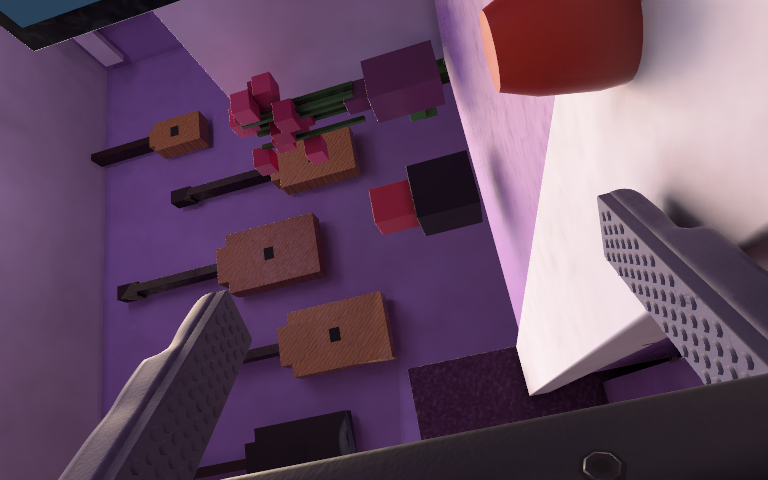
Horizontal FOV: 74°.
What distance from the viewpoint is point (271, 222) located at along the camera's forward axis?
4359 mm

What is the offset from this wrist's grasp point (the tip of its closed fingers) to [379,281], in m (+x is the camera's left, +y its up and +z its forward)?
(0.043, -0.314, 3.826)

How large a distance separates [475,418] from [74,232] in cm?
438.9

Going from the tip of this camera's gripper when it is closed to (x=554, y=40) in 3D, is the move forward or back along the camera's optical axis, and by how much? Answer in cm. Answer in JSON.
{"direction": "back", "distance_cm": 2.9}

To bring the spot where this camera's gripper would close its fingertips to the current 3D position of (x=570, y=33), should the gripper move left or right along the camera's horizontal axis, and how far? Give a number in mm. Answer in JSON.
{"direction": "right", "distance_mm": 36}

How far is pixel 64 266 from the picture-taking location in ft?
13.622

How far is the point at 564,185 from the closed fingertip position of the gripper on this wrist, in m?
0.124

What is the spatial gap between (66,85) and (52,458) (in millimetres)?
3218

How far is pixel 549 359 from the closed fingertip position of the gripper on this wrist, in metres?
0.387

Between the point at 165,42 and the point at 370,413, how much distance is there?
4.142 meters

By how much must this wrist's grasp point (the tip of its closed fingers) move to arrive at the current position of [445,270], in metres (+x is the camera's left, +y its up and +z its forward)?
(-0.460, -0.223, 3.736)

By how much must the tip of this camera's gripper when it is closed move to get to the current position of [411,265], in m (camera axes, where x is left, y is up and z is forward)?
(-0.205, -0.188, 3.809)

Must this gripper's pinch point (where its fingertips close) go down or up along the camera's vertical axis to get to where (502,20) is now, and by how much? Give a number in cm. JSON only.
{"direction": "up", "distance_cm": 6.5}

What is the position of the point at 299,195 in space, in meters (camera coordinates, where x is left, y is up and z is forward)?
(0.725, 0.382, 4.381)

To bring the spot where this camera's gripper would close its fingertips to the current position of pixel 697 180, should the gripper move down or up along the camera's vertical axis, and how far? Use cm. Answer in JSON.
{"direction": "up", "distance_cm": 2.3}

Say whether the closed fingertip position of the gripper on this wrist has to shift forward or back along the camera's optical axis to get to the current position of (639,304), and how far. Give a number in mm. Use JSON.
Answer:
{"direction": "forward", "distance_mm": 22}

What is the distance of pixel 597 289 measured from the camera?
8.99 inches

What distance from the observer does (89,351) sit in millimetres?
4189

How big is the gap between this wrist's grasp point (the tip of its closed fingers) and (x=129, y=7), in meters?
0.822

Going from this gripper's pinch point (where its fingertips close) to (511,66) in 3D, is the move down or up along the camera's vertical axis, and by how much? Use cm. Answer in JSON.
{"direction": "up", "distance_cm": 5.4}
